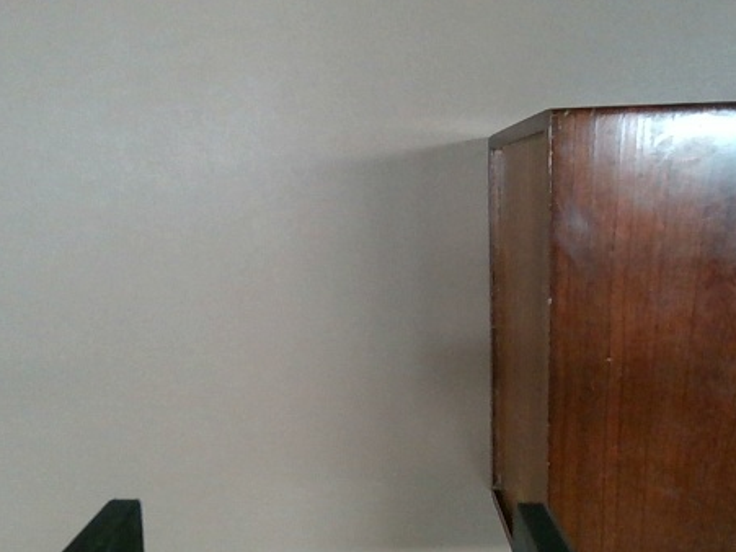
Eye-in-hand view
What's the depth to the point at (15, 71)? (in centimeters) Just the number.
58.0
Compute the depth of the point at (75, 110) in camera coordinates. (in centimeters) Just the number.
58.4
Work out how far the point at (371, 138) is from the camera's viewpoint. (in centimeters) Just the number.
58.2
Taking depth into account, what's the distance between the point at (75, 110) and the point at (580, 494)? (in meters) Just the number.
0.533
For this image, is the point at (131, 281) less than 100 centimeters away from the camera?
yes
